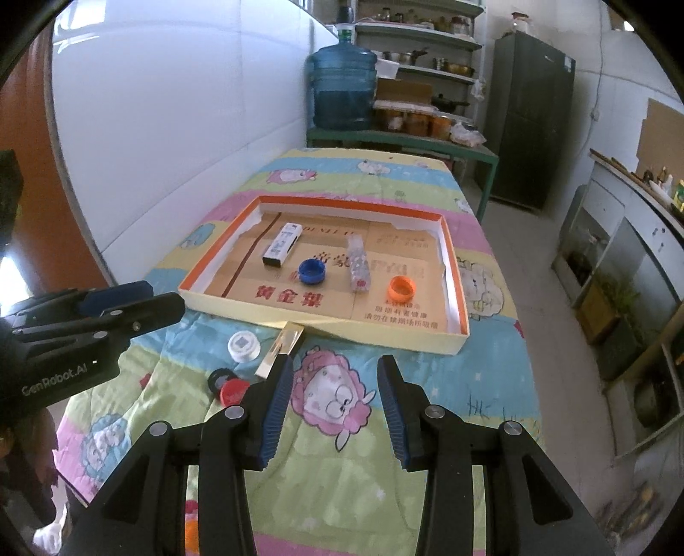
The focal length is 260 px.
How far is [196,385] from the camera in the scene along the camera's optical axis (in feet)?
0.678

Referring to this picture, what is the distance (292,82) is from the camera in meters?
0.678

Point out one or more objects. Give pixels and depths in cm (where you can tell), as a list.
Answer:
- gold bar-shaped box (284, 342): 22.6 cm
- black cap (220, 377): 20.4 cm
- blue water jug (344, 87)
- white cap (243, 345): 22.8 cm
- shallow cardboard tray (454, 342): 21.9 cm
- white-and-black box (281, 246): 32.3 cm

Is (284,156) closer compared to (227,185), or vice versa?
(227,185)

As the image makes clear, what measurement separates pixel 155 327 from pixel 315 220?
31.5cm

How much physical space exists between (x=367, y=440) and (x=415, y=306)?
15.2 centimetres

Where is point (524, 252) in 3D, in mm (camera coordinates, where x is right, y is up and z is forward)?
(1118, 242, 1276)

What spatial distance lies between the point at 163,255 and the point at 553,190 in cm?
252.5

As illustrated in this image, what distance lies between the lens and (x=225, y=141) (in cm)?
44.7

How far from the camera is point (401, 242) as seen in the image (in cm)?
35.9

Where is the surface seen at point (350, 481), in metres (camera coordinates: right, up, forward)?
(0.010, -0.138, 0.157)

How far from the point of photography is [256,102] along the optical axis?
511 millimetres

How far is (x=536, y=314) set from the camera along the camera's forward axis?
944 millimetres

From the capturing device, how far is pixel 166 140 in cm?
29.2

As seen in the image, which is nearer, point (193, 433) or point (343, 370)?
point (193, 433)

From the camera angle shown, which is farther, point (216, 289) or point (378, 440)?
point (216, 289)

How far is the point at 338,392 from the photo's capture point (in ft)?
0.689

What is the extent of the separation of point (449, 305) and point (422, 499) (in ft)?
0.661
